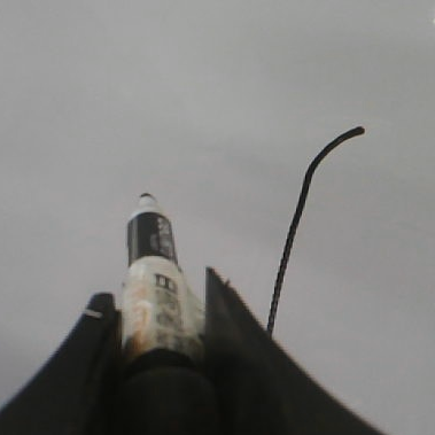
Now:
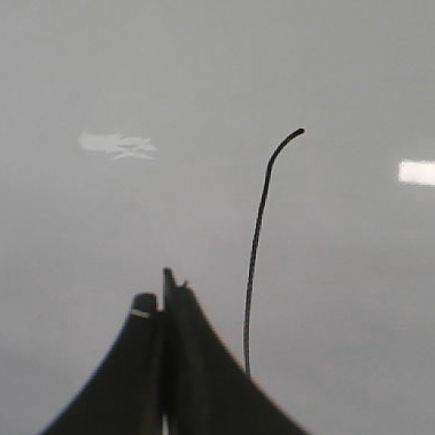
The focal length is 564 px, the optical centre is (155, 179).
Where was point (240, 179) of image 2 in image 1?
[266, 184]
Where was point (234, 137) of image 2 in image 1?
[262, 125]
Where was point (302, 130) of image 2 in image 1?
[361, 129]
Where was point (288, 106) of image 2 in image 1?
[344, 90]
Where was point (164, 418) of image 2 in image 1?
on the gripper
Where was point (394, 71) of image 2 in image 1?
out of view
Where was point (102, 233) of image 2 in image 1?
[86, 224]
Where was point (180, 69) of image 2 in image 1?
[189, 15]
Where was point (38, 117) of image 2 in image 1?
out of view
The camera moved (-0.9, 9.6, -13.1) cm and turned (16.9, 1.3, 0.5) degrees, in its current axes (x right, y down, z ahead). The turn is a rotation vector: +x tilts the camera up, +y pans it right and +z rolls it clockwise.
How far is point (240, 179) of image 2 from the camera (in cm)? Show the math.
Same point in image 1: (266, 184)
Lens distortion: small
With the camera's turn undone = (266, 184) rotated by (-16.9, -1.3, -0.5) degrees = (258, 354)
Shift in y = 354 - 179 = 175 px
Pixels from centre = 354 - 179 = 175 px
Depth = (focal length * move down - pixels from centre * move ahead) / shift = (564 * 9.6 - 175 * (-13.1)) / 175 = (5414.4 - (-2292.5)) / 175 = 7706.9 / 175 = 44.0 cm
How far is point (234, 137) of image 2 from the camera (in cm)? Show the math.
Same point in image 1: (262, 125)
Lens distortion: small
With the camera's turn undone = (262, 125) rotated by (-16.9, -1.3, -0.5) degrees = (250, 292)
Shift in y = 292 - 137 = 155 px
Pixels from centre = 292 - 179 = 113 px
Depth = (focal length * move down - pixels from centre * move ahead) / shift = (564 * 9.6 - 113 * (-13.1)) / 155 = (5414.4 - (-1480.3)) / 155 = 6894.7 / 155 = 44.5 cm
